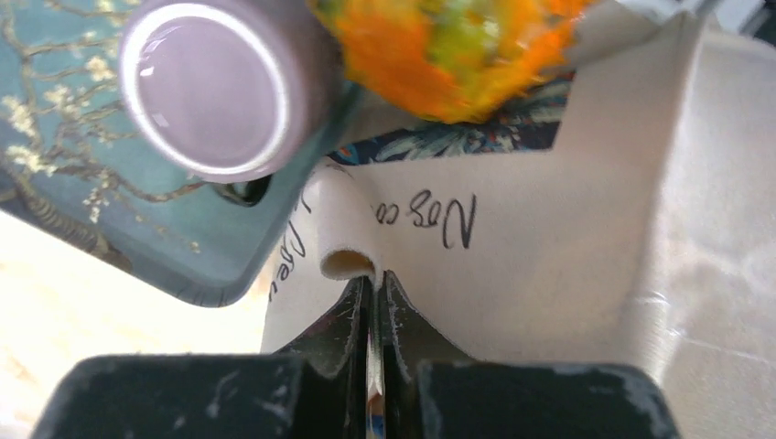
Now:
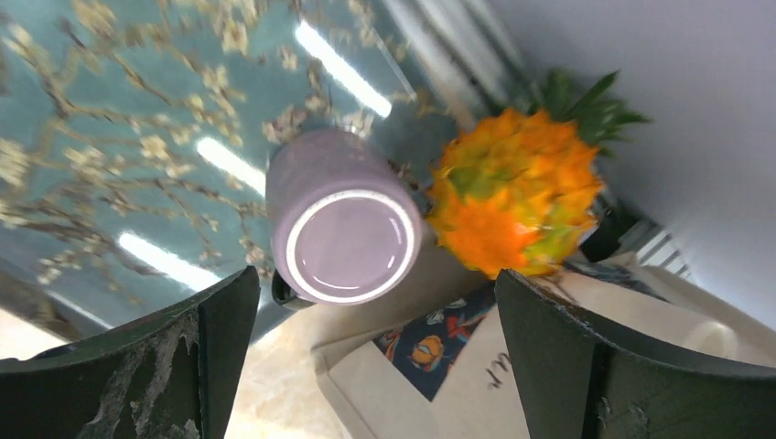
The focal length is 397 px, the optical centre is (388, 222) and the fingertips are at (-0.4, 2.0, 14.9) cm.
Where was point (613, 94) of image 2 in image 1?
out of view
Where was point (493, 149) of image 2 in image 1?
out of view
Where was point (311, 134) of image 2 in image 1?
out of view
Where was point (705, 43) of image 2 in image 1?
out of view
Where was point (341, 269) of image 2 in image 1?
[214, 134]
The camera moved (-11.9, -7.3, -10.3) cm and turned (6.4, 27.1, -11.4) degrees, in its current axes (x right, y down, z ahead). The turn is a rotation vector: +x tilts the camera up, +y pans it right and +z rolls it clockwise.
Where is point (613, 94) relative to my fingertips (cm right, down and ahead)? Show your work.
Match in image 1: out of view, so can't triangulate
Depth by eye ≈ 27.8 cm
Right of the camera ≈ 16.0 cm
Down from the camera ≈ -9.0 cm
From the fingertips = (right, down, depth) - fingertips = (16.0, -9.0, 27.8) - (-0.4, 2.0, 14.9) = (16.4, -11.0, 12.9) cm
Is that point where the fingertips would close? no
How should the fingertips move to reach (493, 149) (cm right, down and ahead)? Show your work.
Match in image 1: out of view, so can't triangulate
Depth by eye ≈ 22.2 cm
Right of the camera = (x - centre x) × depth / focal length = (493 - 388) × 22.2 / 397 = 5.9 cm
Down from the camera = (y - centre y) × depth / focal length = (149 - 222) × 22.2 / 397 = -4.1 cm
From the fingertips = (right, down, depth) - fingertips = (5.9, -4.1, 22.2) - (-0.4, 2.0, 14.9) = (6.3, -6.1, 7.3) cm
Is that point where the fingertips would close? no
